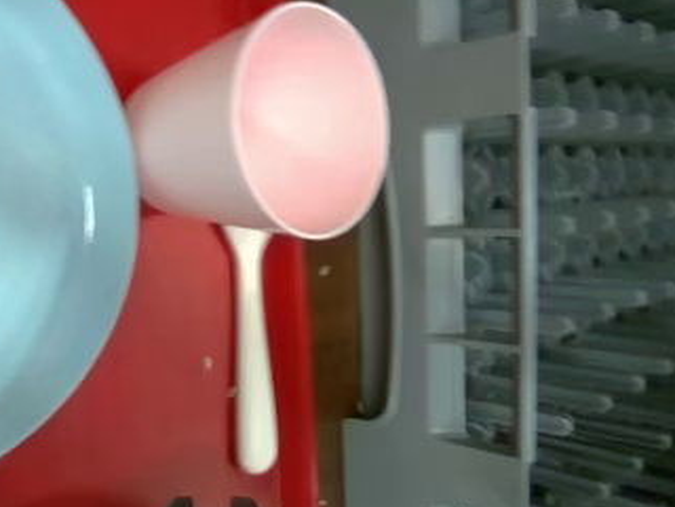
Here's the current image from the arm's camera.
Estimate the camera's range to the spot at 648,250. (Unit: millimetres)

That's 652 millimetres.

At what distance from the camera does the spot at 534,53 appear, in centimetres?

Maybe 46.8 centimetres.

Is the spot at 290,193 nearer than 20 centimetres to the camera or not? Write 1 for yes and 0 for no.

0

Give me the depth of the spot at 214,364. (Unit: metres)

Estimated at 0.307 metres.

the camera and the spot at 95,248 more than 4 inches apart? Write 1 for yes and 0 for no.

1

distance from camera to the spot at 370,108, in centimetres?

25.4 centimetres.

